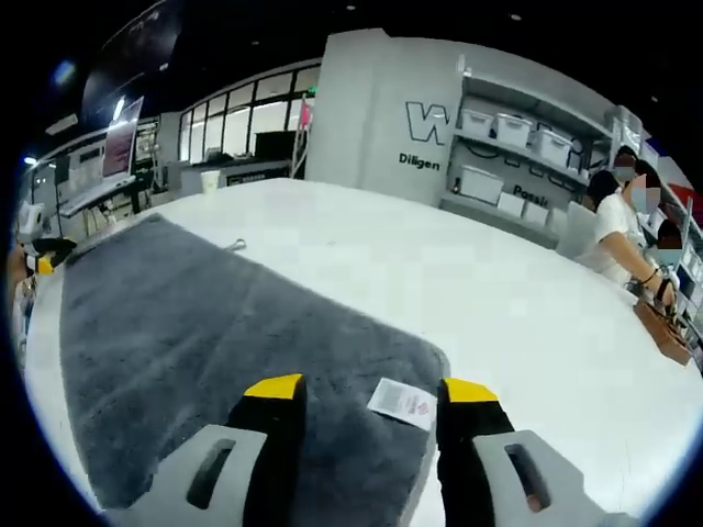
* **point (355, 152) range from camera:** 2.354 meters
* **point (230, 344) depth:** 0.174 meters
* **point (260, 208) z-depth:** 0.568 meters
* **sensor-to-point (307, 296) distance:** 0.254 meters
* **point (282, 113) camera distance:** 3.098 meters
